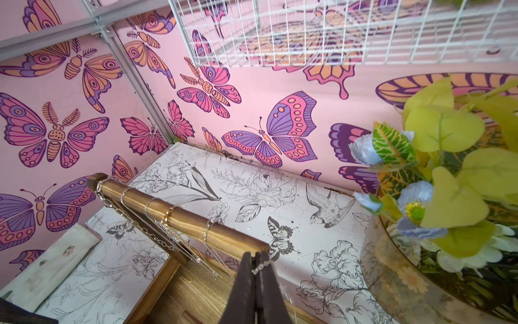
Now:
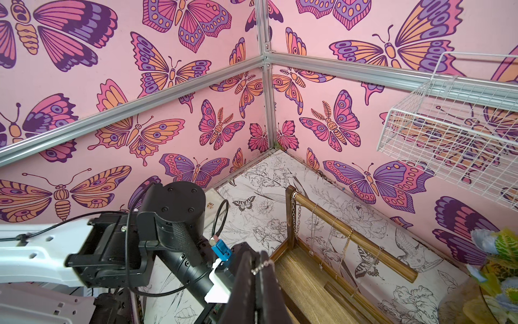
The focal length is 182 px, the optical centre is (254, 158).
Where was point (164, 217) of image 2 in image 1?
moved
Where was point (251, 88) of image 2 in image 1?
[97, 68]
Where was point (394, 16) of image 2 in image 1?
out of view
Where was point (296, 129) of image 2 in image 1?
[181, 110]
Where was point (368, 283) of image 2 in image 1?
[282, 267]
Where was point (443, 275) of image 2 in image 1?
[358, 216]
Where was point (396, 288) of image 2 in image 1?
[315, 256]
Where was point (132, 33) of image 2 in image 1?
out of view
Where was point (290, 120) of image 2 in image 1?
[171, 101]
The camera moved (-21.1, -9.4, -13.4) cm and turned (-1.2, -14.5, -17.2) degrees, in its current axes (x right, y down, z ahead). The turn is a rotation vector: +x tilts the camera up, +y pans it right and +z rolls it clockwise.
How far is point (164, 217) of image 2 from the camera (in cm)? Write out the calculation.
Match in image 1: it moved, so can't triangulate
Estimated depth ≈ 19.0 cm
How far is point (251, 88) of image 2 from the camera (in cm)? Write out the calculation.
Match in image 1: (97, 68)
Lens distortion: small, but non-square pixels can throw off triangulation
Estimated depth ≈ 75.6 cm
